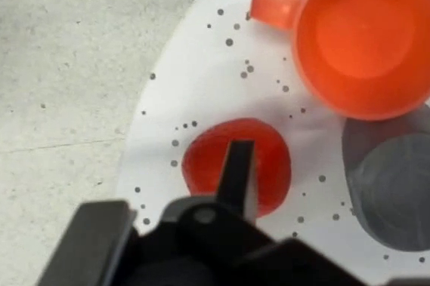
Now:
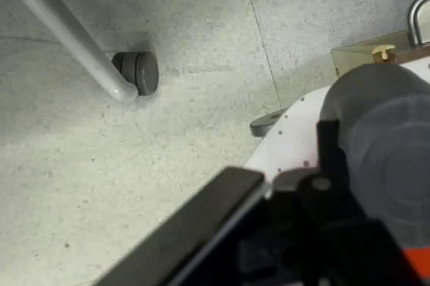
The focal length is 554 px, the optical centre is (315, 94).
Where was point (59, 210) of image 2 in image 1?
[38, 70]
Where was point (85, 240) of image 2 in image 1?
[62, 104]
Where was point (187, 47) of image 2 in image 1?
out of view
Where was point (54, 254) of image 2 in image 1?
[30, 114]
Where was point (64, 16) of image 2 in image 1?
out of view
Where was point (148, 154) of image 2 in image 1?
[136, 25]
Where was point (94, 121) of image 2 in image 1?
out of view
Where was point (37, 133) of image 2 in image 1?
out of view
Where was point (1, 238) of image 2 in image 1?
out of view
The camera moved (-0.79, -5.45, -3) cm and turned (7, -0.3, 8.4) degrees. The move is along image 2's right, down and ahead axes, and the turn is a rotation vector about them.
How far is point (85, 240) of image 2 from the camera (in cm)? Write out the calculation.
Match in image 1: (62, 104)
Lens distortion: small
Without the rotation = (62, 104) rotated by (-7, 0.3, -8.4) degrees = (71, 209)
Disparity in y = 209 - 240 = -31 px
Pixels from centre = 209 - 94 = 115 px
Depth = (focal length * move down - pixels from centre * move ahead) / disparity = (554 * (-5.45) - 115 * (-3)) / (-31) = (-3019.3 - (-345)) / (-31) = -2674.3 / (-31) = 86.3 cm
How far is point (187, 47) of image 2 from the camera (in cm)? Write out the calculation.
Match in image 1: out of view, so can't triangulate
Estimated depth ~ 82.5 cm
